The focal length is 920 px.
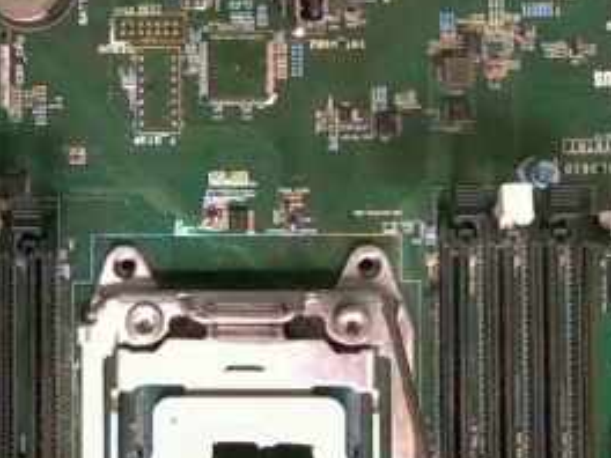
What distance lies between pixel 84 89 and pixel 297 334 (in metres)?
0.074

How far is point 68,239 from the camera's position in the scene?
0.210 meters

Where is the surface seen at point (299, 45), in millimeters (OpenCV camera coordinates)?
(-1, -43, 212)

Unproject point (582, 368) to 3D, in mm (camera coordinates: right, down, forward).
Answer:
(61, 31, 217)

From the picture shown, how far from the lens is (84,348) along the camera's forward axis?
20.9 centimetres

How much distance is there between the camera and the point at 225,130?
8.32 inches

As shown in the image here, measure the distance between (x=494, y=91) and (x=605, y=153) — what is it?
0.029 meters

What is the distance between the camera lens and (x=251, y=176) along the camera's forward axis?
21.2cm

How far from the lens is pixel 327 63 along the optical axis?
21.2 cm

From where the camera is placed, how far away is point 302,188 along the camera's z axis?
0.213 metres

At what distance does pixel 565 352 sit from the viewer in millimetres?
219

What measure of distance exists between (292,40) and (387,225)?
4.8cm

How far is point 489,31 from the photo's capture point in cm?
21.5

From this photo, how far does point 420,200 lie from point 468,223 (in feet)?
0.046

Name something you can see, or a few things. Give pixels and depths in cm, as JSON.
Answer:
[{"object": "cover", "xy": [241, 313], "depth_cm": 20.8}]
